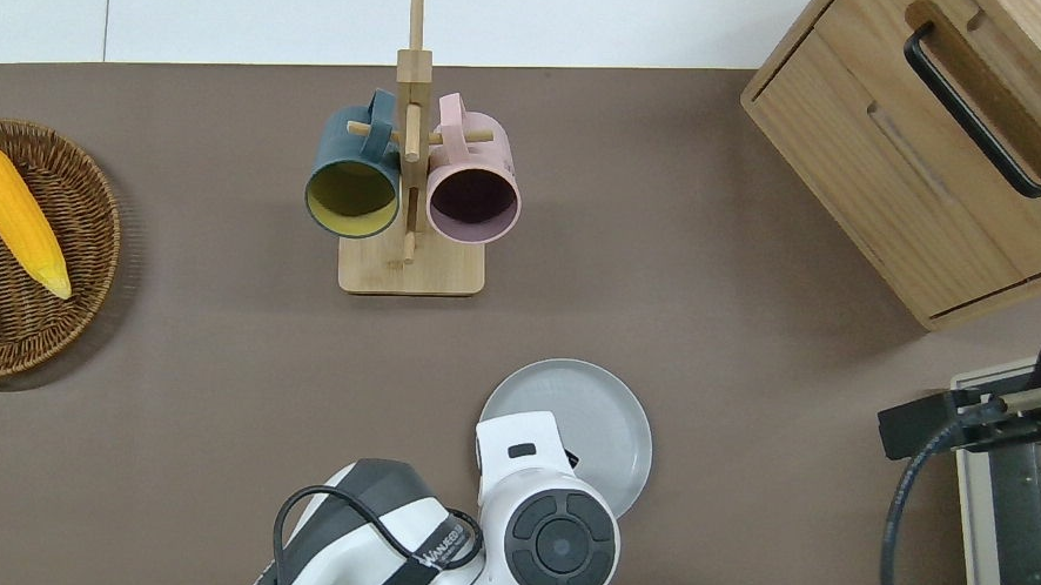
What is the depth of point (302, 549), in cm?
50.0
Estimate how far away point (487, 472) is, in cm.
63.7
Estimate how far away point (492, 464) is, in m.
0.637
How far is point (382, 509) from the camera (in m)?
0.525
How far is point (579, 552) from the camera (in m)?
0.488
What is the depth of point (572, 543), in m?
0.489
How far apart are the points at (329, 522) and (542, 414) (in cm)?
21.3
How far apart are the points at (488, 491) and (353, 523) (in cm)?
14.5
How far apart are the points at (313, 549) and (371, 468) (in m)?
0.069
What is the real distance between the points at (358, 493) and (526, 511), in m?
0.110
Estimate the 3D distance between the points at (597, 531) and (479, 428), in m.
0.177
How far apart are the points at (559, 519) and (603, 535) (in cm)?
2.9
